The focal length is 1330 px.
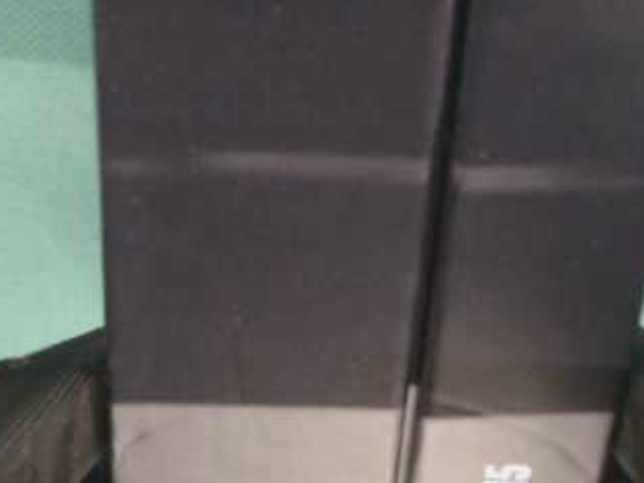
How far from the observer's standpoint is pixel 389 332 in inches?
5.10

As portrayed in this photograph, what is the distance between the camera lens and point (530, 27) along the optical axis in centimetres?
11.4

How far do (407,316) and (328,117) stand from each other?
0.88 inches

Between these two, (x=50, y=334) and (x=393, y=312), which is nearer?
(x=393, y=312)

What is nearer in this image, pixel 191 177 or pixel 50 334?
pixel 191 177

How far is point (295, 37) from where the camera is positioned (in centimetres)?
11.4

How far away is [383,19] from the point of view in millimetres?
113

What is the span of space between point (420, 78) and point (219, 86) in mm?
17

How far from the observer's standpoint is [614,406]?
133mm

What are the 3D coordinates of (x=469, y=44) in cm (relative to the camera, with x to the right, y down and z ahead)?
(1.3, -1.7, 11.5)

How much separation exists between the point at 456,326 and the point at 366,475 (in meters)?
0.02

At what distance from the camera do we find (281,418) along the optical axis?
13.5 cm

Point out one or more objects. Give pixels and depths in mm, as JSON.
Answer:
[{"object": "black box", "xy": [389, 209], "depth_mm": 123}]

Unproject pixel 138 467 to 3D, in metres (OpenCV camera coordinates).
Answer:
(-0.019, 0.023, 0.137)

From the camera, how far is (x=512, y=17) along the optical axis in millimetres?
114

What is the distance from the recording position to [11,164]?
0.853 feet
